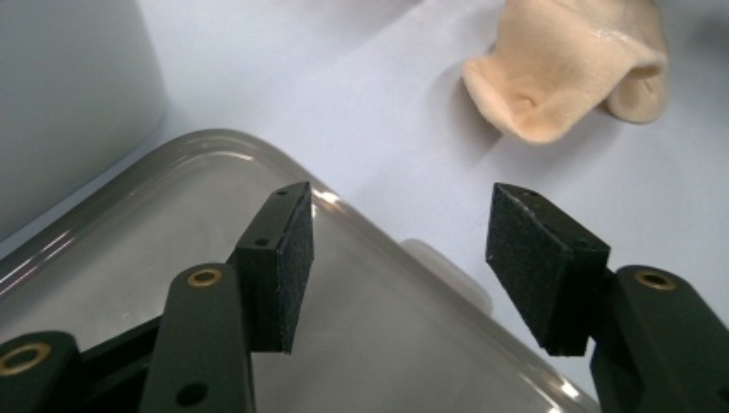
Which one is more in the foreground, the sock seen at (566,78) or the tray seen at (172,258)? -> tray
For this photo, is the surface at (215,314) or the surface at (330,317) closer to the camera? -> surface at (215,314)
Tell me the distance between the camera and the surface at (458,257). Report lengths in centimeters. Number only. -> 15.2
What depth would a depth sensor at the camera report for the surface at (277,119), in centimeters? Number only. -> 16.6
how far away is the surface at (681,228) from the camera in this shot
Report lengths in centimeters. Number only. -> 17.8
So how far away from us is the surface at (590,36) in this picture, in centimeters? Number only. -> 16.4
